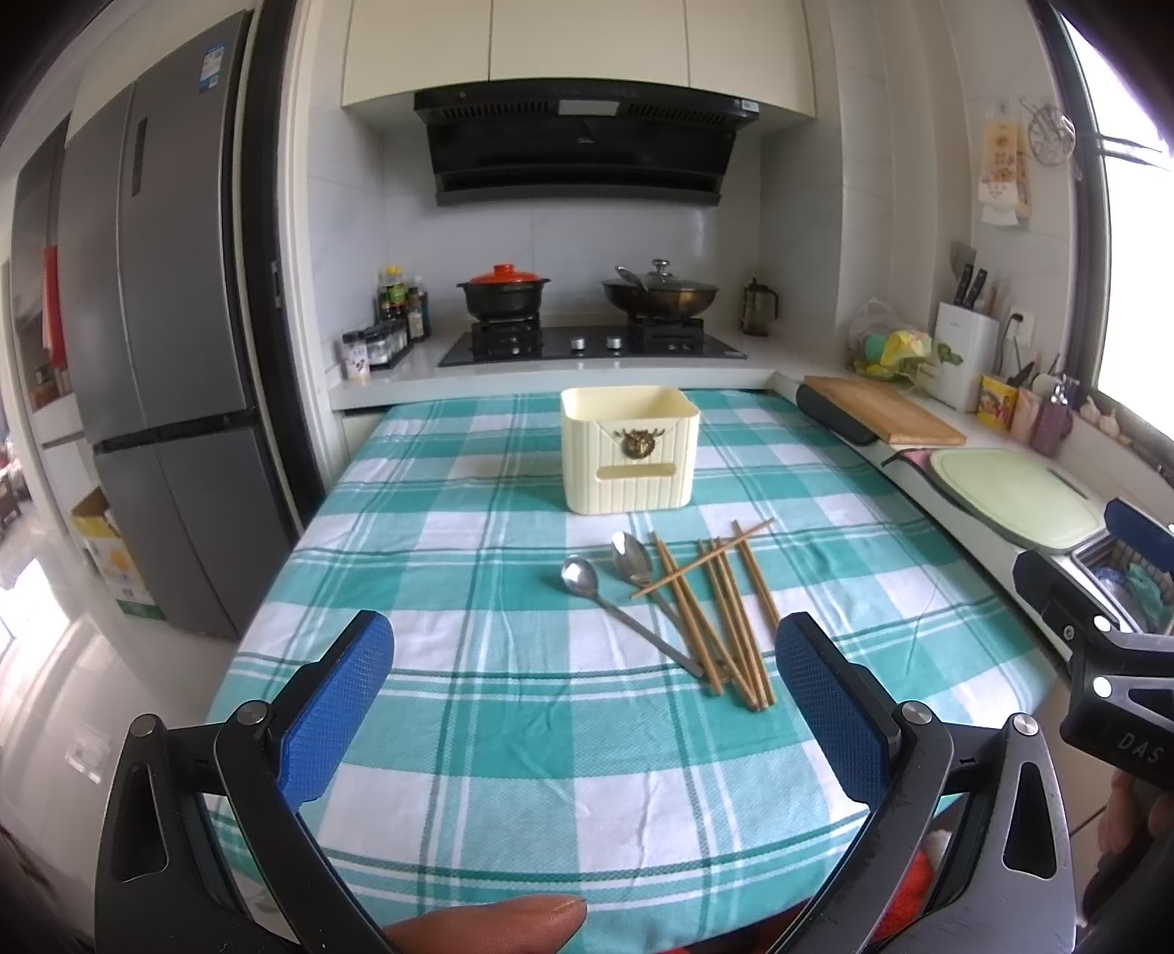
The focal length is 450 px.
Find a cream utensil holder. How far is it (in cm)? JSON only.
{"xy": [629, 442], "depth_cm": 51.7}
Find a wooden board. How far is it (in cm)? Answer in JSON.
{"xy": [894, 419], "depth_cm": 66.4}
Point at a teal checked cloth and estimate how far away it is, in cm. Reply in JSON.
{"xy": [527, 750], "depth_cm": 28.8}
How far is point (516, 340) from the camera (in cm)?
112.8
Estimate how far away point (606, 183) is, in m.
1.152
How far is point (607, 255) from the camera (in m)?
1.346
